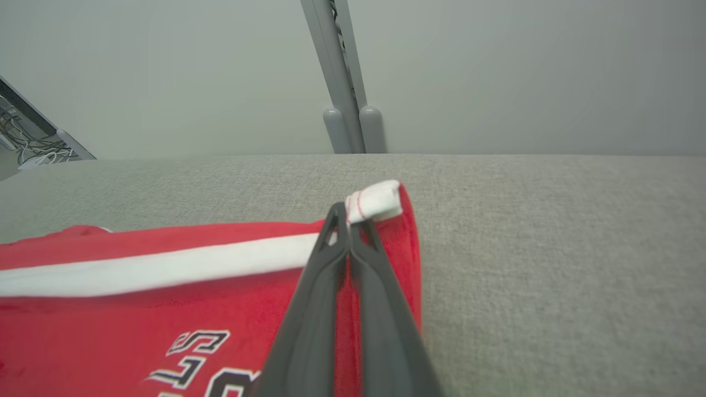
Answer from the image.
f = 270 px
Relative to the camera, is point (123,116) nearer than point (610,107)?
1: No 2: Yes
1
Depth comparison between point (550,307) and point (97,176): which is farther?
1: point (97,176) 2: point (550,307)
1
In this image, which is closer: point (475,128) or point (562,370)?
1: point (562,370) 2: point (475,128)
1
